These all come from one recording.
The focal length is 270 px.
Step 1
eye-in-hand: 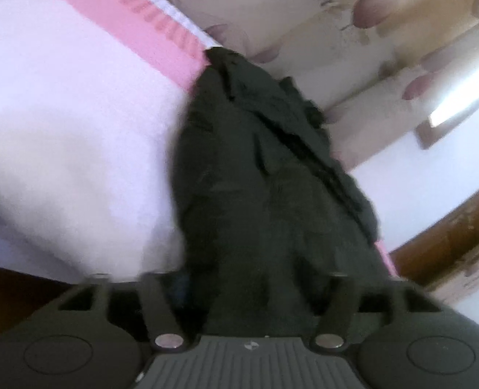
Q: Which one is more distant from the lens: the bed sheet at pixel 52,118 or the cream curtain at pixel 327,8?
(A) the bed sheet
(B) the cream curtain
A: (B) the cream curtain
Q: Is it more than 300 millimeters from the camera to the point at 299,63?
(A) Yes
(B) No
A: (A) Yes
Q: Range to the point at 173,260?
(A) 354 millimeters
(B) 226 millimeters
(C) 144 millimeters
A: (C) 144 millimeters
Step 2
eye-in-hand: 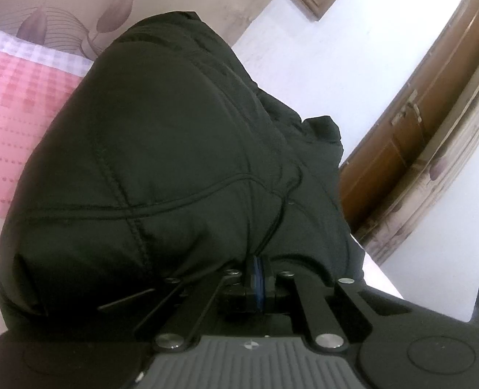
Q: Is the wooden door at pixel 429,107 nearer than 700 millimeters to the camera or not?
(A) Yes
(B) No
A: (B) No
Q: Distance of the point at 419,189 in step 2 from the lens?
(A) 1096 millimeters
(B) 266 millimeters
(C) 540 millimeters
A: (A) 1096 millimeters
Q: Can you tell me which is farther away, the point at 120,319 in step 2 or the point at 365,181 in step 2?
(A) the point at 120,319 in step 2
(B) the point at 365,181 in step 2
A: (B) the point at 365,181 in step 2
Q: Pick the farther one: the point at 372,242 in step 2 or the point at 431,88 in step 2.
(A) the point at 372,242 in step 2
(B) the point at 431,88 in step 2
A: (A) the point at 372,242 in step 2
